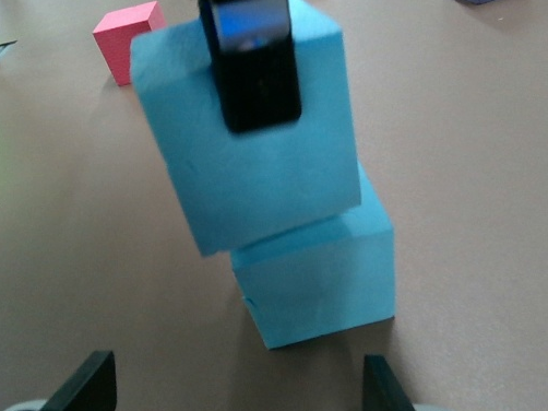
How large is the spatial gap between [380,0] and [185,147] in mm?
451

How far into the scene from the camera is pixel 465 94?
1.035ft

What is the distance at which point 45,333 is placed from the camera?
0.23 meters

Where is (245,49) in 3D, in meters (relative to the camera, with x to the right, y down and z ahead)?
(-0.007, -0.038, 0.104)

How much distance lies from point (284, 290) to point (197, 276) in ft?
0.27

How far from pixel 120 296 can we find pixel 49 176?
0.17 metres

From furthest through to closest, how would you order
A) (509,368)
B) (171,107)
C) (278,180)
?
(509,368), (278,180), (171,107)

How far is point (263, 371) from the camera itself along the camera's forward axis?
0.622 feet

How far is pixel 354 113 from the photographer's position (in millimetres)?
327

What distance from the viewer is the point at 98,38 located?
0.43 m

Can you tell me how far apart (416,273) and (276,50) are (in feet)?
0.48

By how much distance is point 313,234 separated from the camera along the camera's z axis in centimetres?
16.4

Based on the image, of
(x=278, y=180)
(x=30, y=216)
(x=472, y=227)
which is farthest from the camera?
(x=30, y=216)

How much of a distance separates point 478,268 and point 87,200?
266mm

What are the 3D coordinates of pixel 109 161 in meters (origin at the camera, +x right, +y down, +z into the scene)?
(-0.138, -0.037, 0.352)

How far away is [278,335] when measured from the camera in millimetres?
190

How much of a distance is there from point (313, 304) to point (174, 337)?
3.10 inches

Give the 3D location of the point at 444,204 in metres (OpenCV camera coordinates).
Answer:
(0.097, 0.000, 0.240)

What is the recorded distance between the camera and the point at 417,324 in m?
0.19

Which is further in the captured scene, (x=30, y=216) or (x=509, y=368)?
(x=30, y=216)

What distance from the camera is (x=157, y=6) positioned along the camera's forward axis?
46.0 centimetres

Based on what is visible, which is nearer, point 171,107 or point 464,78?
point 171,107

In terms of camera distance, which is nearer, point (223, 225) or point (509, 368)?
point (223, 225)
